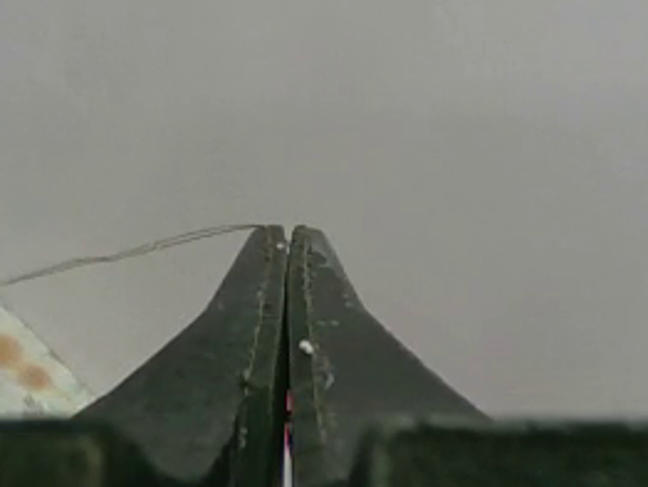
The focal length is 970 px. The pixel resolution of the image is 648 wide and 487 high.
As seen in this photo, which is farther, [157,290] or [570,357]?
[157,290]

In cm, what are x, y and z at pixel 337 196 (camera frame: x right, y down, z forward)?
(0.9, -3.2, 65.1)

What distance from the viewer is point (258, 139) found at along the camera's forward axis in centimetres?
67.1

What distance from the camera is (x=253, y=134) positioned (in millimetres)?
672

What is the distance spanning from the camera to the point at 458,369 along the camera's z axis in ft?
2.119

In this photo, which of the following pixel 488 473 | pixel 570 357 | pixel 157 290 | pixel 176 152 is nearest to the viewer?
pixel 488 473

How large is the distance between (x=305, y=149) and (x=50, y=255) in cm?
30.1

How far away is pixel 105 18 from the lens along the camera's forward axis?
2.341ft

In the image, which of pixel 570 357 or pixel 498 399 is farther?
pixel 498 399

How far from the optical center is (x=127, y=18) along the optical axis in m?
0.701

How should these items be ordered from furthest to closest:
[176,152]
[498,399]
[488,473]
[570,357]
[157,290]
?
[157,290] > [176,152] > [498,399] > [570,357] > [488,473]

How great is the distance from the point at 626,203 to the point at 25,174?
1.668 feet

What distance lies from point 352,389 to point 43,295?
0.816m

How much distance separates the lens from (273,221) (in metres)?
0.673

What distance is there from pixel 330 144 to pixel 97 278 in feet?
0.905

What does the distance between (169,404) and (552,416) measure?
0.566 m

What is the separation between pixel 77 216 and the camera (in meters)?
0.802

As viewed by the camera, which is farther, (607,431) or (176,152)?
(176,152)

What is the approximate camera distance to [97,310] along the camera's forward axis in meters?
0.826

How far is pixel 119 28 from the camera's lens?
70.9cm

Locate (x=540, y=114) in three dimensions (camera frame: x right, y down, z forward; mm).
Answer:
(123, -74, 553)

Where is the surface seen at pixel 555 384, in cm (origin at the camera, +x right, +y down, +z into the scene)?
(14.1, 8.5, 61.0)

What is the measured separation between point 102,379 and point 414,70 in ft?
1.397
